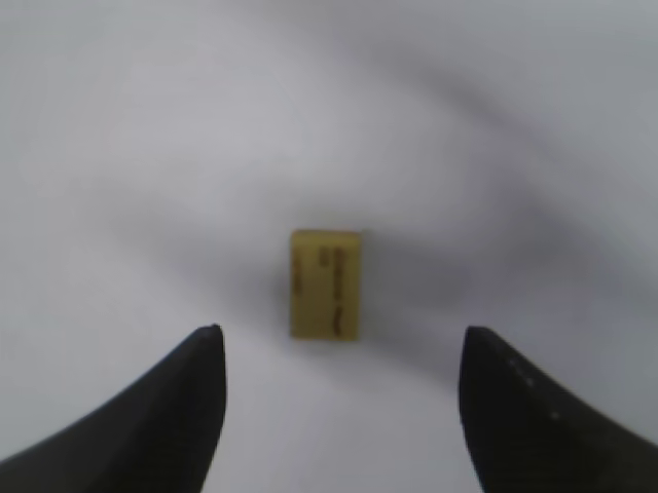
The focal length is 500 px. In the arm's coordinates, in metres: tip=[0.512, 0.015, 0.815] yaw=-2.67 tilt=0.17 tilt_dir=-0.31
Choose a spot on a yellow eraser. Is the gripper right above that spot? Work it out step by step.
Yellow eraser: pixel (326, 282)
Going straight down, the gripper lands at: (350, 310)
Offset right in the image: about -0.007 m
Offset up in the image: about 0.008 m
Image right, in the arm's axes = (cos(yaw), sin(yaw)) = (cos(-2.67), sin(-2.67)) = (-0.891, -0.454)
Image up, in the arm's axes = (-sin(yaw), cos(yaw)) = (0.454, -0.891)
Move = offset right * image right + offset up * image up = -0.007 * (-0.891, -0.454) + 0.008 * (0.454, -0.891) = (0.010, -0.004) m
New position = tip + move = (0.512, 0.015) + (0.010, -0.004) = (0.522, 0.011) m
Distance to move = sqrt(0.010^2 + (-0.004)^2) = 0.011 m
Lined up (within 0.02 m)? 0.011 < 0.02, so yes
